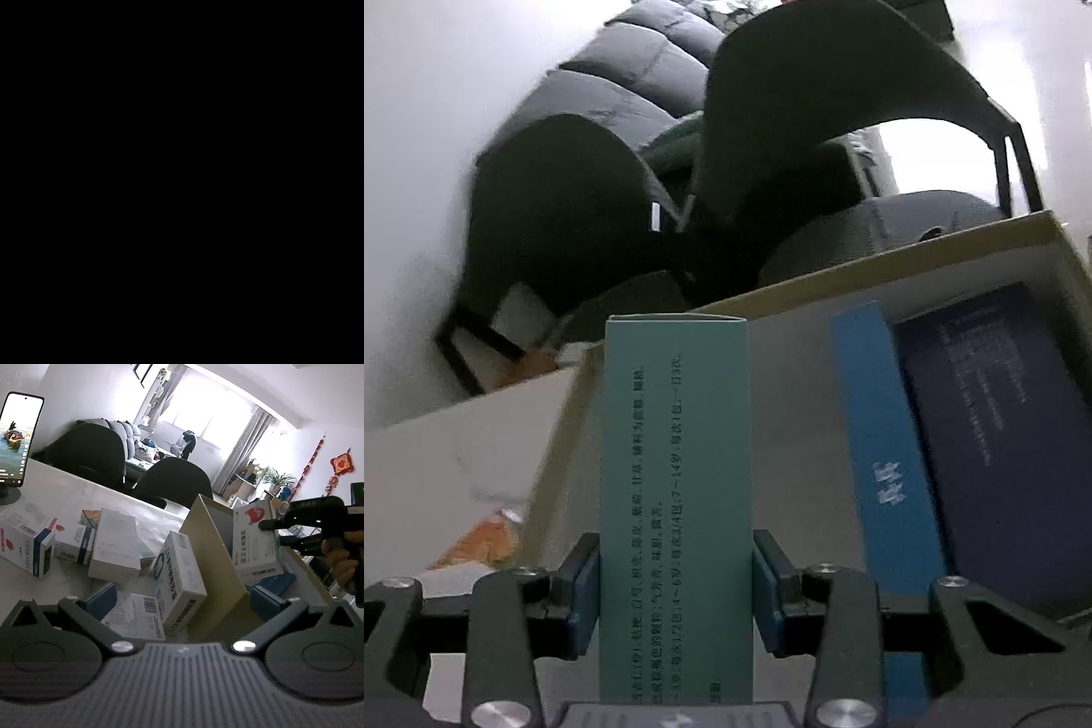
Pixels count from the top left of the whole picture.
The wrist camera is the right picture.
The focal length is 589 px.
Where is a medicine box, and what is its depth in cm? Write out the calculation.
Position in the image: (676, 492)
Edge pixels: (598, 510), (751, 508)
Size in pixels = √((751 − 598)² + (510 − 508)²) = 153 px
Physical size ≈ 3.2 cm
Distance from the camera = focal length × physical size / size in pixels = 589 × 3.2 / 153 = 12.3 cm
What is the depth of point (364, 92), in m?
0.978
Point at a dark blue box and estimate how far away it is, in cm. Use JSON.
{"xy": [1017, 452], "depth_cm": 18.2}
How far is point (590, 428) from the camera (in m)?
0.301
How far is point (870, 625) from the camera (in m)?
0.075
